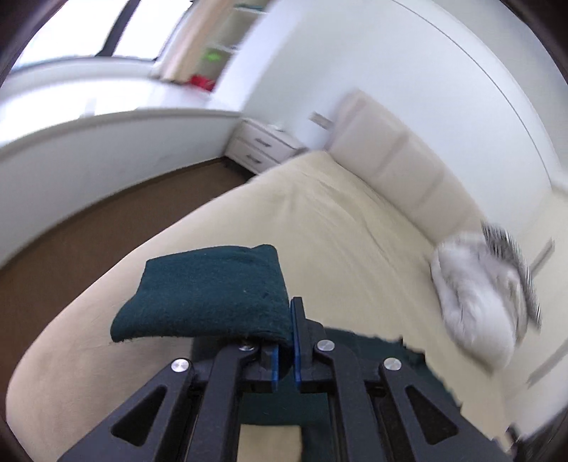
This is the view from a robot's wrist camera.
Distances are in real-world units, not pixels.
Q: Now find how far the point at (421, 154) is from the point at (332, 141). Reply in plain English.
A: 723 millimetres
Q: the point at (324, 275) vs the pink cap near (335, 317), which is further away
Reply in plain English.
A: The camera can't see the pink cap from here.
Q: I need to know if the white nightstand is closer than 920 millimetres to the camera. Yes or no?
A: no
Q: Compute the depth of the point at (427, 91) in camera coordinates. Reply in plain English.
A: It's 1172 millimetres away.
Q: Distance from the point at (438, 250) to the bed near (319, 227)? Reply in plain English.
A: Somewhere around 718 millimetres.
